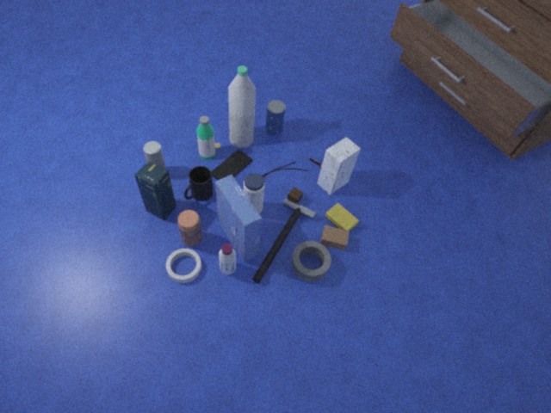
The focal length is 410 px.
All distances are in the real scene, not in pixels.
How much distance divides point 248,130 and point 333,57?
26.32 inches

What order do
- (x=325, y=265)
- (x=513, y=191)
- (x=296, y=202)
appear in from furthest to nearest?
(x=513, y=191), (x=296, y=202), (x=325, y=265)

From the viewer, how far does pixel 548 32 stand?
126.3cm

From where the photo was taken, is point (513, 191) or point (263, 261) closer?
point (263, 261)

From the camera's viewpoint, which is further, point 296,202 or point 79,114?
point 79,114

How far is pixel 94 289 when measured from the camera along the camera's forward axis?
1158 mm

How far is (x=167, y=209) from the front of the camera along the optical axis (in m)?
1.28

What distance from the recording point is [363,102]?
167.9 centimetres

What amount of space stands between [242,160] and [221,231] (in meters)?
0.29

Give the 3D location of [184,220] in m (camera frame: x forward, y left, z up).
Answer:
(1.172, 0.259, -0.041)

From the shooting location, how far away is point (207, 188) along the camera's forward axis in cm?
130.9

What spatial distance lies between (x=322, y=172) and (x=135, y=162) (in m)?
0.64

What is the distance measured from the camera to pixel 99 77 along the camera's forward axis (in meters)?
1.64

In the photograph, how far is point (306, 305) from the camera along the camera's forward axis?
1.18 meters

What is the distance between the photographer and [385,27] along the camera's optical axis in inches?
78.47

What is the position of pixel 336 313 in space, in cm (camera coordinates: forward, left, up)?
(117.4, -17.4, -30.7)

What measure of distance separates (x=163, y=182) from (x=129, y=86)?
0.65 metres

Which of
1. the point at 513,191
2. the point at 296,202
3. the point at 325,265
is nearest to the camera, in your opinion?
the point at 325,265

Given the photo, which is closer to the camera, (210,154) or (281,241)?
(281,241)

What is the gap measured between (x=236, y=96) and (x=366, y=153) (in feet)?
1.76

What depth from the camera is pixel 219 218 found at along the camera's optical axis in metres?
1.27

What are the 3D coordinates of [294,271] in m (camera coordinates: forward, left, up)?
(1.220, -0.058, -0.193)

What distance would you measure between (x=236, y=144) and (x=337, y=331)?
73.7 centimetres
